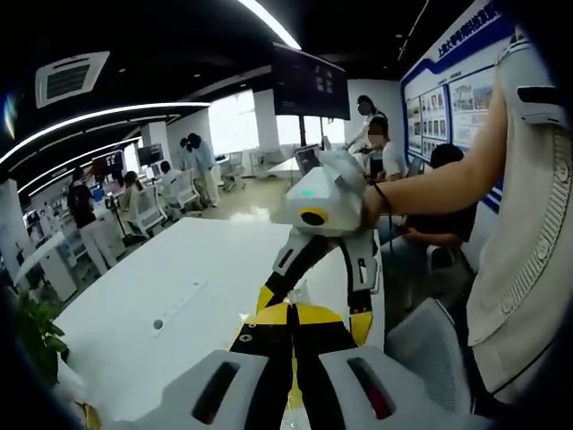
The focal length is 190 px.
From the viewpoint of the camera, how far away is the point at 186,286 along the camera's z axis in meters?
0.565

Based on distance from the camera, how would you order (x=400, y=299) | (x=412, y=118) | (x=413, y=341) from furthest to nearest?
(x=412, y=118) > (x=400, y=299) > (x=413, y=341)

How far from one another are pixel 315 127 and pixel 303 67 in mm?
4199

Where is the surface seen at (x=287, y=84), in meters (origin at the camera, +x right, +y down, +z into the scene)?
(-0.010, -0.559, 0.675)

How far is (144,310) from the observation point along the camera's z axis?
438 millimetres

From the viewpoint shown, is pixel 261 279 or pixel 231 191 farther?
pixel 231 191

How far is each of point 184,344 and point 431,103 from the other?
11.555ft

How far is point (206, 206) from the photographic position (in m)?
3.708

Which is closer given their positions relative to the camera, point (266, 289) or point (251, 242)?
point (266, 289)

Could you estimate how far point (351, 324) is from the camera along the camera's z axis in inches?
5.98

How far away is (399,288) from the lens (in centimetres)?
118.0

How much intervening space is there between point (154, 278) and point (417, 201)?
873 mm

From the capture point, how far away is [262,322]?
0.085 meters

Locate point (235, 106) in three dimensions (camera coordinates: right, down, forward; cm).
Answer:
(-161.3, -324.2, 482.2)

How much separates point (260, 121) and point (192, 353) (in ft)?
17.870

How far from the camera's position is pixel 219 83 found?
143.90 inches

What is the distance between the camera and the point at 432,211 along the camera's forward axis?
23.1 cm

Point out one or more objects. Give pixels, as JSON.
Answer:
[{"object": "grey chair", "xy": [430, 345]}]
